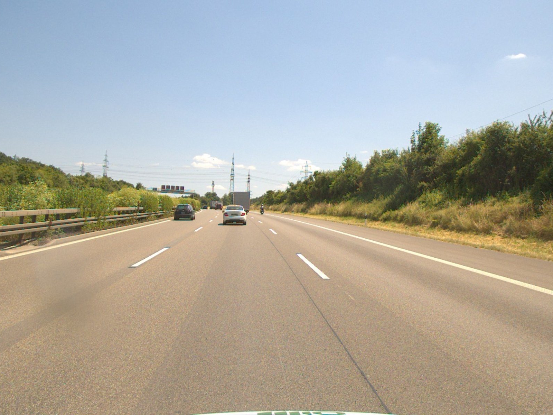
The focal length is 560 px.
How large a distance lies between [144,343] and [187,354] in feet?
2.13

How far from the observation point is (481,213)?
3149 centimetres

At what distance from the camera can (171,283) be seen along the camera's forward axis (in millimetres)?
10793

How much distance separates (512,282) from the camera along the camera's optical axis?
1162 centimetres

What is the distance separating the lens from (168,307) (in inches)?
327

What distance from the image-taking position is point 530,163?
3240 centimetres

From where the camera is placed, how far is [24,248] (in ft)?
61.8

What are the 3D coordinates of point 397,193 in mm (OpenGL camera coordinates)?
(11791, 1340, -54443)

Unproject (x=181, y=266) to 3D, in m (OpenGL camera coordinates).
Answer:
(-2.32, -1.39, -13.70)

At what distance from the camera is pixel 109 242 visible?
21745 mm

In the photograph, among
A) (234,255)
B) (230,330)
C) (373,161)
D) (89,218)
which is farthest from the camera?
(373,161)

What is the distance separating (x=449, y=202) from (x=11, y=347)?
36.3m

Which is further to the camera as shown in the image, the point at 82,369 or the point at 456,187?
the point at 456,187

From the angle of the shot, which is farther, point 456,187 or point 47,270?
point 456,187

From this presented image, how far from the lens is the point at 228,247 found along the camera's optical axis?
787 inches

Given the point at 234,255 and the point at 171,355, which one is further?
the point at 234,255

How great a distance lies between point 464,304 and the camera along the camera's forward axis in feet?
29.3

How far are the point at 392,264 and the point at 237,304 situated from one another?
24.2 ft

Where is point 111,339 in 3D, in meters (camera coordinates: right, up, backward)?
(-1.89, -1.43, -6.39)

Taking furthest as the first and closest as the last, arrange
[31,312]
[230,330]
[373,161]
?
1. [373,161]
2. [31,312]
3. [230,330]

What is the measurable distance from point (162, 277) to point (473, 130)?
38172 mm

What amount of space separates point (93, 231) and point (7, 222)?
21.4 feet

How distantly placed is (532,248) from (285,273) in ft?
43.3
